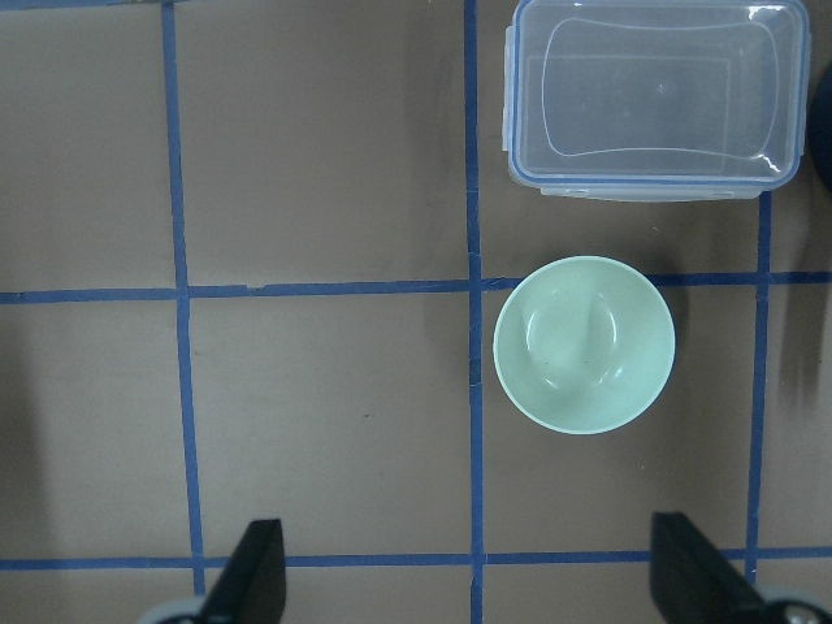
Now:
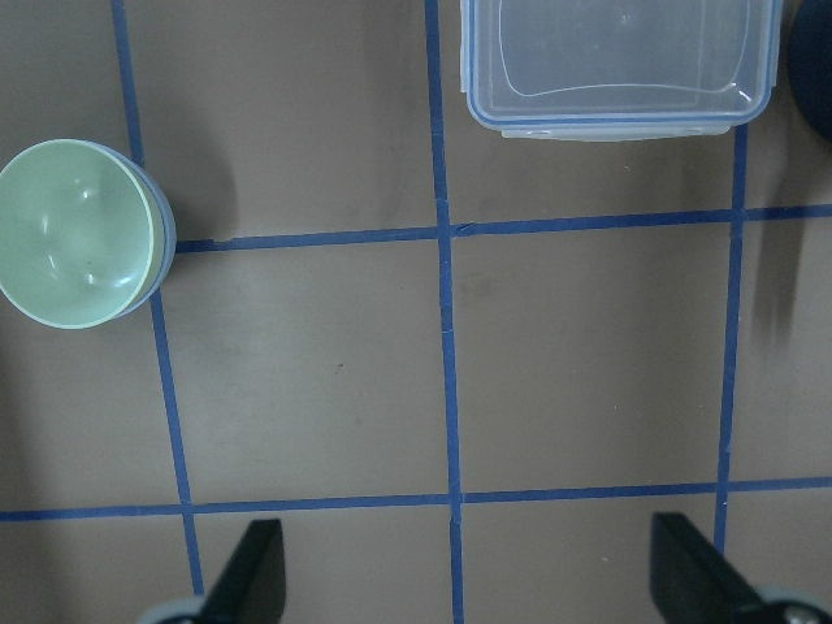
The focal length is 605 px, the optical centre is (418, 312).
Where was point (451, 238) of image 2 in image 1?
[482, 291]
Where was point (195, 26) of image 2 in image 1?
[243, 81]
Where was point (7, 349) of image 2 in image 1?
[27, 388]
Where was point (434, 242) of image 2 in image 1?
[466, 295]
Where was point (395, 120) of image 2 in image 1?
[432, 176]
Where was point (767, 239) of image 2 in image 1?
[792, 303]
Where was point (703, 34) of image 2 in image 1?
[732, 105]
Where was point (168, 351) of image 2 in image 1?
[191, 396]
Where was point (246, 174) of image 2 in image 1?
[283, 223]
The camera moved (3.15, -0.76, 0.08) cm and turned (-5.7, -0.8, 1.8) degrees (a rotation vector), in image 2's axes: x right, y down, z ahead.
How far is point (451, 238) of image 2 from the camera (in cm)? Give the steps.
In image 1: (482, 291)
Lens distortion: small
Without the rotation = (482, 291) rotated by (5.7, 0.8, -1.8) degrees = (489, 228)
Shift in x = 489 − 451 = 38 px
Pixels from centre = 489 − 418 = 71 px
Depth = (focal length × move right − pixels from centre × move ahead) / shift = (605 × 3.15 − 71 × 0.08) / 38 = (1905.75 − 5.68) / 38 = 1900.07 / 38 = 50.0 cm
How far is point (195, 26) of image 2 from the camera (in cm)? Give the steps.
In image 1: (243, 81)
Lens distortion: small
Without the rotation = (243, 81) rotated by (5.7, 0.8, -1.8) degrees = (236, 16)
Shift in x = 236 − 195 = 41 px
Pixels from centre = 236 − 418 = -182 px
Depth = (focal length × move right − pixels from centre × move ahead) / shift = (605 × 3.15 − (-182) × 0.08) / 41 = (1905.75 − (-14.56)) / 41 = 1920.31 / 41 = 46.8 cm
